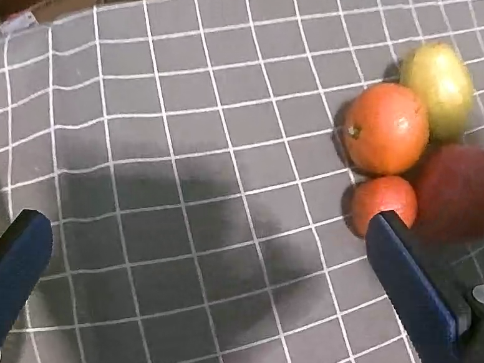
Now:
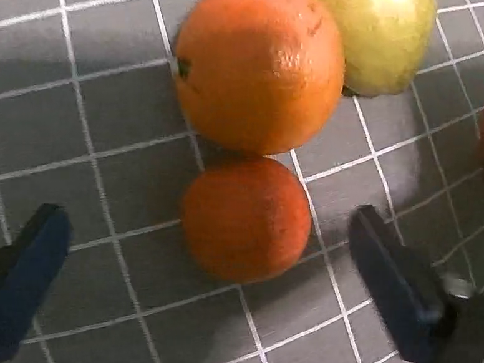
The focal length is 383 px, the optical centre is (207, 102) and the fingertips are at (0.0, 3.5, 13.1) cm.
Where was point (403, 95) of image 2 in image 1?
[458, 146]
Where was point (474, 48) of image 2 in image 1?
out of view
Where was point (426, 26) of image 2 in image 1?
[468, 105]
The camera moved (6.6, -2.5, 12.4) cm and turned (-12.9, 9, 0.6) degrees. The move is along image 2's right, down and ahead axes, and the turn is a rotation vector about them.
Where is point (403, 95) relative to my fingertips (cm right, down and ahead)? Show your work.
Same point in image 1: (458, 146)
Lens distortion: too large to triangulate
Depth: about 18.1 cm
Right of the camera: about 10.2 cm
Down from the camera: about -0.4 cm
Offset = (right, down, depth) - fingertips = (10.2, -0.4, 18.1) - (0.0, 3.5, 13.1) = (10.2, -3.9, 5.0) cm
Between the fingers? no
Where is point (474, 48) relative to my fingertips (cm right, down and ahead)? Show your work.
Same point in image 1: out of view, so can't triangulate
Depth: about 19.9 cm
Right of the camera: about 17.1 cm
Down from the camera: about -3.4 cm
Offset = (right, down, depth) - fingertips = (17.1, -3.4, 19.9) - (0.0, 3.5, 13.1) = (17.1, -6.9, 6.8) cm
Between the fingers? no
